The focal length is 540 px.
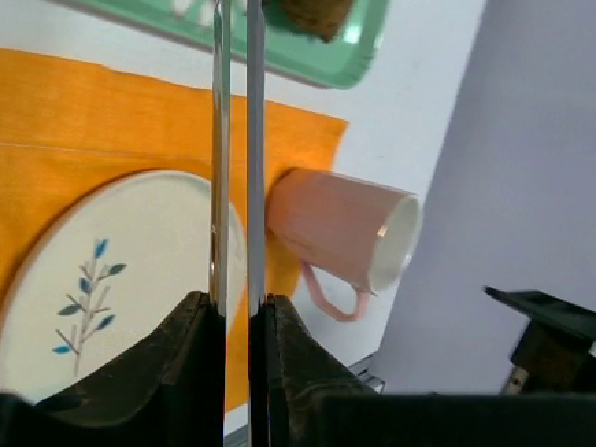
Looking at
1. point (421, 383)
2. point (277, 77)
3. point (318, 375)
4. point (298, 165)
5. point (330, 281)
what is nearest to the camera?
point (318, 375)

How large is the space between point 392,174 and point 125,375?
597mm

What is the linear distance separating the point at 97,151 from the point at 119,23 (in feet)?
0.228

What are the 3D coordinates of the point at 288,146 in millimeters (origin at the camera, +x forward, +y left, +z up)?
(450, 9, 64)

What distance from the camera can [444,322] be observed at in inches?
33.58

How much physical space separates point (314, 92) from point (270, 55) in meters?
0.077

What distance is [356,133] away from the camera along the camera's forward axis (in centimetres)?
55.1

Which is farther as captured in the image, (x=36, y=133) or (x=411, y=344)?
(x=411, y=344)

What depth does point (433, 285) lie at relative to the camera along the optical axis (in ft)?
2.816

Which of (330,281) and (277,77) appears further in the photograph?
(330,281)

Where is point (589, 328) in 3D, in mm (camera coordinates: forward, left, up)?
(381, -201, -73)

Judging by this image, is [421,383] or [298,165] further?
[421,383]

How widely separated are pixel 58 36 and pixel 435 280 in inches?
27.82

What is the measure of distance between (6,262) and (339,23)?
27.1cm

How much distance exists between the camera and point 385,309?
0.805 meters

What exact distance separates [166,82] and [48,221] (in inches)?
4.16

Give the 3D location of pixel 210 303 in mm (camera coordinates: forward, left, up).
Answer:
(130, 22, -20)

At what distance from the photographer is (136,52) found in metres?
0.302

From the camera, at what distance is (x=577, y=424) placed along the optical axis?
36 mm

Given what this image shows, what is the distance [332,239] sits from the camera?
0.415 m

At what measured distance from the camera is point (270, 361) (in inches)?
3.74

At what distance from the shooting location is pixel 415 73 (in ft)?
2.037

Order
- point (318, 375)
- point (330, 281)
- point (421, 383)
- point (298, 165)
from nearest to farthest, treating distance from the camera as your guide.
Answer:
point (318, 375) → point (298, 165) → point (330, 281) → point (421, 383)
